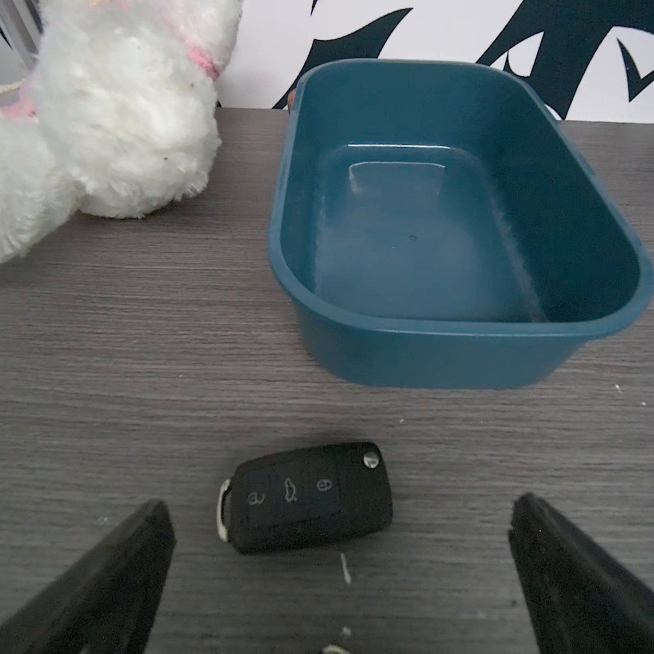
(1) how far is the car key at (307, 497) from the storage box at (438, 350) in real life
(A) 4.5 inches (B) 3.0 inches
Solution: (B)
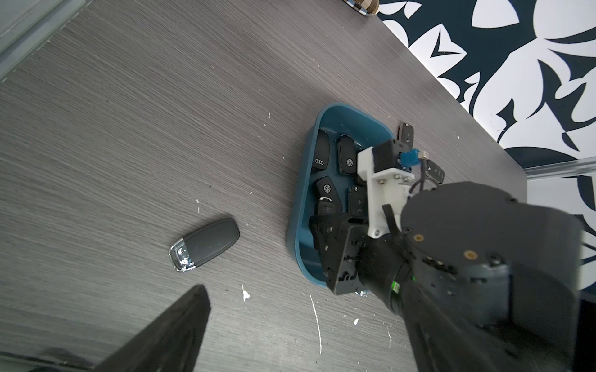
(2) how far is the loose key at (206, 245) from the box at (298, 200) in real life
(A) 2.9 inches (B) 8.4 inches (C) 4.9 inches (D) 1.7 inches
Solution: (C)
